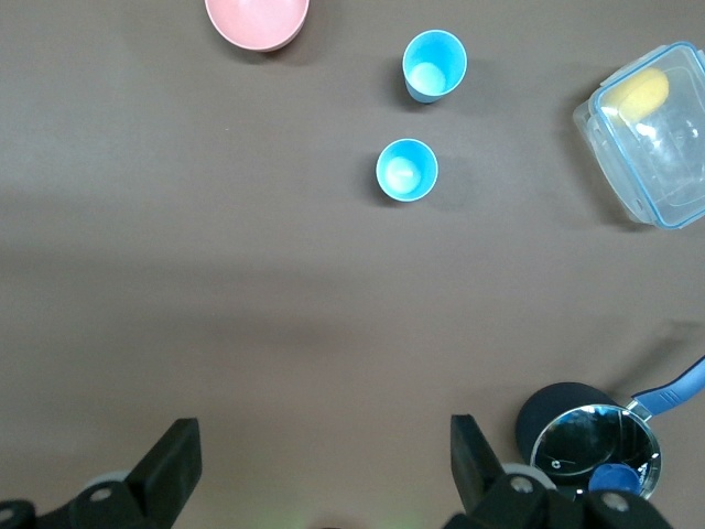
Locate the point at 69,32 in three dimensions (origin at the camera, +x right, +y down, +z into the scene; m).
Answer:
(-0.419, -0.343, 0.620)

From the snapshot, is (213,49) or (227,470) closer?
(213,49)

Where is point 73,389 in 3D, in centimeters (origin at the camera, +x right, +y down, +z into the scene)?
(-46.4, 20.3, 69.5)

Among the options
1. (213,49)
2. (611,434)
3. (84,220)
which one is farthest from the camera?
(84,220)

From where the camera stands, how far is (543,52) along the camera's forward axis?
0.58 m

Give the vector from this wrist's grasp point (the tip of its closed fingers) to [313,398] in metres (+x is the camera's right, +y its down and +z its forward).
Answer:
(-0.055, 0.148, 0.506)

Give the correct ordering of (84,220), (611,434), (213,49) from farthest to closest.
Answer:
(84,220) → (213,49) → (611,434)

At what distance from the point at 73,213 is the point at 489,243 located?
2.085 ft

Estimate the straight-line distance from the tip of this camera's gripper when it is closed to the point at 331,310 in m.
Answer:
0.49

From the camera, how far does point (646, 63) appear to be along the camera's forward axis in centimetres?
50.8

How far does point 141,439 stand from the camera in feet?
2.29

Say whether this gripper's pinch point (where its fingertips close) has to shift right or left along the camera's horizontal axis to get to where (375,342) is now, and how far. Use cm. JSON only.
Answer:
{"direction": "right", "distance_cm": 4.1}

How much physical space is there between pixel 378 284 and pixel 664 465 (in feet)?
1.71

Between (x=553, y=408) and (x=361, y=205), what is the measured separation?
39.4cm

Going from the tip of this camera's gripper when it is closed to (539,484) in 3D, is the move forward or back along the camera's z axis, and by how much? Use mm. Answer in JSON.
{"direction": "back", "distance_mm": 60}

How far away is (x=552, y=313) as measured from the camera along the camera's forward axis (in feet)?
2.06

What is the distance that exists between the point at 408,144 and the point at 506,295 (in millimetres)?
264

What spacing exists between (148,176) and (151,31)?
20.8 centimetres

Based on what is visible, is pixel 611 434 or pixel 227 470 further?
pixel 227 470

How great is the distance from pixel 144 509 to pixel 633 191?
626 mm

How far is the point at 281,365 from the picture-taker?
66.6 centimetres

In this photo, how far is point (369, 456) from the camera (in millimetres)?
677

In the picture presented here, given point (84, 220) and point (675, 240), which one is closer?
point (675, 240)

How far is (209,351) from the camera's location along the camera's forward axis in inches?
26.38

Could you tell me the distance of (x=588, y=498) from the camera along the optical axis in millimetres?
99

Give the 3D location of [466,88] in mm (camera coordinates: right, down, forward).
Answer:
(156, -250, 597)

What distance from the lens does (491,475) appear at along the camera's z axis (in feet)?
0.37
